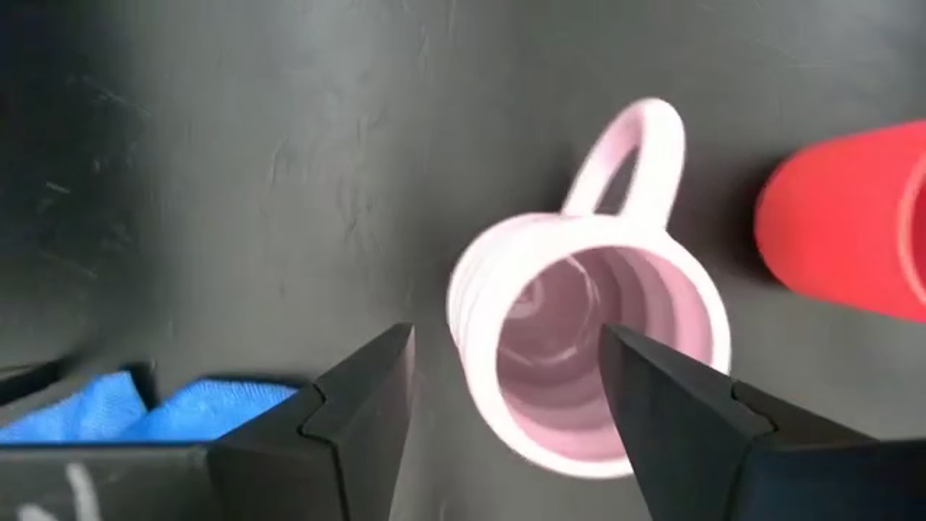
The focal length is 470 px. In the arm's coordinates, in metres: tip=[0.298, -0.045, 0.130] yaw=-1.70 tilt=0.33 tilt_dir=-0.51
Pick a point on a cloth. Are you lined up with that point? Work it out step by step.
Cloth: at (104, 414)
Going straight down, the gripper lands at: (489, 326)
Offset right in the picture ≈ -0.163 m
Offset up in the picture ≈ -0.052 m
Picture right, in the arm's axes = (cos(yaw), sin(yaw)) = (cos(-1.70), sin(-1.70)) = (-0.129, -0.992)
Picture up, in the arm's axes = (-sin(yaw), cos(yaw)) = (0.992, -0.129)
Move = offset right · picture right + offset up · picture up = -0.163 · (-0.129, -0.992) + (-0.052) · (0.992, -0.129) = (-0.031, 0.168) m
Target = tip + move = (0.298, -0.045) + (-0.031, 0.168) = (0.267, 0.123) m
Length of the move = √((-0.031)² + 0.168²) = 0.171 m
Lined up (within 0.02 m)? 0.171 ≥ 0.02, so no
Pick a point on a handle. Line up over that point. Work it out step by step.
Handle: at (644, 129)
Going straight down, the gripper lands at: (489, 326)
Offset right in the picture ≈ 0.058 m
Offset up in the picture ≈ 0.063 m
Picture right, in the arm's axes = (cos(yaw), sin(yaw)) = (cos(-1.70), sin(-1.70)) = (-0.129, -0.992)
Picture up, in the arm's axes = (-sin(yaw), cos(yaw)) = (0.992, -0.129)
Move = offset right · picture right + offset up · picture up = 0.058 · (-0.129, -0.992) + 0.063 · (0.992, -0.129) = (0.055, -0.066) m
Target = tip + move = (0.298, -0.045) + (0.055, -0.066) = (0.353, -0.111) m
Length of the move = √(0.055² + (-0.066)²) = 0.086 m
Lined up before the move (within 0.02 m)? 0.086 ≥ 0.02, so no
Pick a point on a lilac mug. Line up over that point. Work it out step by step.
Lilac mug: at (570, 269)
Going straight down, the gripper lands at: (489, 326)
Offset right in the picture ≈ 0.059 m
Offset up in the picture ≈ 0.011 m
Picture right, in the arm's axes = (cos(yaw), sin(yaw)) = (cos(-1.70), sin(-1.70)) = (-0.129, -0.992)
Picture up, in the arm's axes = (-sin(yaw), cos(yaw)) = (0.992, -0.129)
Move = offset right · picture right + offset up · picture up = 0.059 · (-0.129, -0.992) + 0.011 · (0.992, -0.129) = (0.003, -0.060) m
Target = tip + move = (0.298, -0.045) + (0.003, -0.060) = (0.301, -0.105) m
Length of the move = √(0.003² + (-0.060)²) = 0.060 m
Lined up before the move (within 0.02 m)? 0.060 ≥ 0.02, so no
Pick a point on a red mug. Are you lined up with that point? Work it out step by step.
Red mug: at (841, 209)
Going straight down, the gripper lands at: (489, 326)
Offset right in the picture ≈ 0.154 m
Offset up in the picture ≈ 0.037 m
Picture right, in the arm's axes = (cos(yaw), sin(yaw)) = (cos(-1.70), sin(-1.70)) = (-0.129, -0.992)
Picture up, in the arm's axes = (-sin(yaw), cos(yaw)) = (0.992, -0.129)
Move = offset right · picture right + offset up · picture up = 0.154 · (-0.129, -0.992) + 0.037 · (0.992, -0.129) = (0.017, -0.158) m
Target = tip + move = (0.298, -0.045) + (0.017, -0.158) = (0.315, -0.203) m
Length of the move = √(0.017² + (-0.158)²) = 0.159 m
Lined up (within 0.02 m)? 0.159 ≥ 0.02, so no
